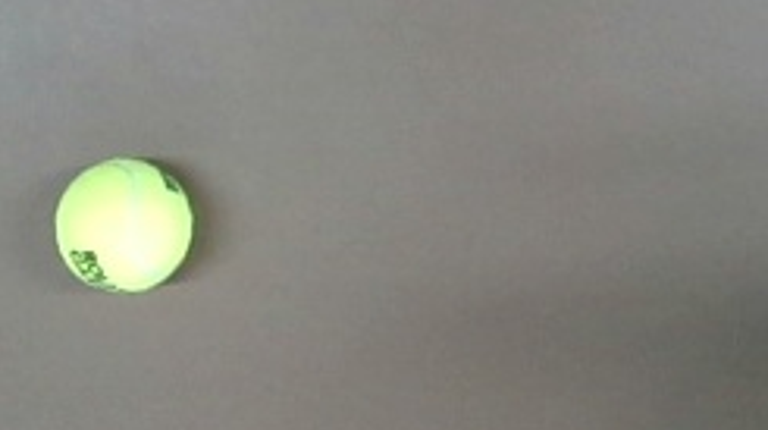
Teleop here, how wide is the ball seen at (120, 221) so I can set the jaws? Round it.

I'd estimate 0.07 m.

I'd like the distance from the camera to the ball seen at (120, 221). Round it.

Close to 0.59 m.

